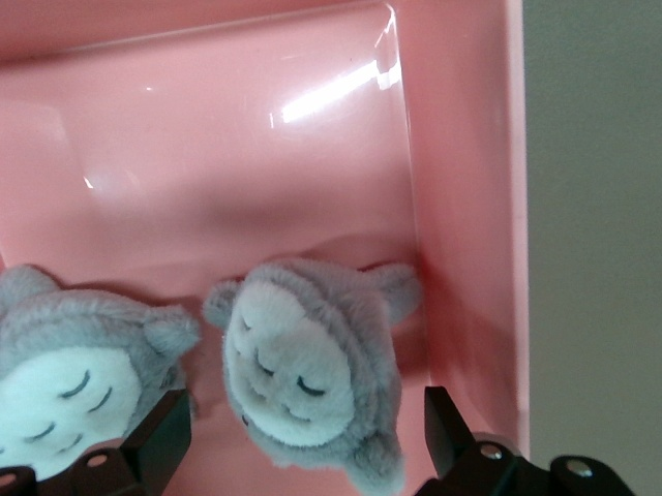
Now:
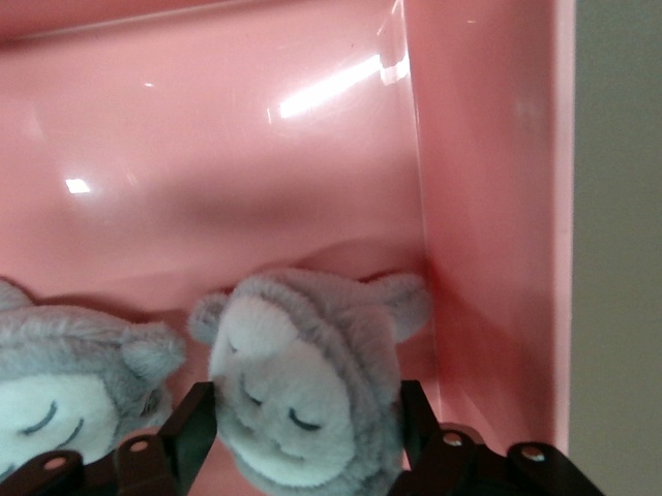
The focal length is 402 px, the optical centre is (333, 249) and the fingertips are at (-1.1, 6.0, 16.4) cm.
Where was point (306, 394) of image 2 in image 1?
[312, 364]
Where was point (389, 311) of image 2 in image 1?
[384, 296]
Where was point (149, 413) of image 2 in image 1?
[166, 387]
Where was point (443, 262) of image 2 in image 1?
[431, 254]
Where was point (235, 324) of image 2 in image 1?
[248, 306]
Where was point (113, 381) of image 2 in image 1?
[137, 356]
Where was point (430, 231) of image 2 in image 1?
[420, 227]
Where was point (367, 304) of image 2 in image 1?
[365, 289]
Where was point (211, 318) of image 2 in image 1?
[224, 303]
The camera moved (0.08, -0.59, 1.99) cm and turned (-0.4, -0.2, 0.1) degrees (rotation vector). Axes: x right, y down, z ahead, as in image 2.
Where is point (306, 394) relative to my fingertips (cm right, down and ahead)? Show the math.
Same point in image 1: (312, 364)
Lens distortion: small
Without the rotation = (312, 364) rotated by (0.4, 0.2, -0.1) degrees = (314, 361)
Disparity in y = 361 - 394 = -33 px
Pixels from centre = 361 - 249 = 112 px
Depth = (focal length * move down - pixels from centre * move ahead) / disparity = (402 * (-0.59) - 112 * 1.99) / (-33) = (-237.18 - 222.88) / (-33) = -460.06 / (-33) = 13.9 cm
Right of the camera = (x - centre x) * depth / focal length = (306 - 333) * 13.9 / 402 = -0.9 cm
Down from the camera = (y - centre y) * depth / focal length = (394 - 249) * 13.9 / 402 = 5.0 cm
Offset = (right, down, depth) - fingertips = (-0.9, 5.0, 13.9) - (-1.1, 6.0, 16.4) = (0.2, -1.0, -2.5) cm
Is that point where the fingertips would close? maybe
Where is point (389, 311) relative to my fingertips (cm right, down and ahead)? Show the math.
Same point in image 1: (384, 296)
Lens distortion: small
Without the rotation = (384, 296) rotated by (0.4, 0.2, -0.1) degrees = (385, 293)
Disparity in y = 293 - 311 = -18 px
Pixels from centre = 293 - 249 = 44 px
Depth = (focal length * move down - pixels from centre * move ahead) / disparity = (402 * (-0.59) - 44 * 1.99) / (-18) = (-237.18 - 87.56) / (-18) = -324.74 / (-18) = 18.0 cm
Right of the camera = (x - centre x) * depth / focal length = (389 - 333) * 18.0 / 402 = 2.5 cm
Down from the camera = (y - centre y) * depth / focal length = (311 - 249) * 18.0 / 402 = 2.8 cm
Offset = (right, down, depth) - fingertips = (2.5, 2.8, 18.0) - (-1.1, 6.0, 16.4) = (3.6, -3.2, 1.6) cm
Is that point where the fingertips would close? no
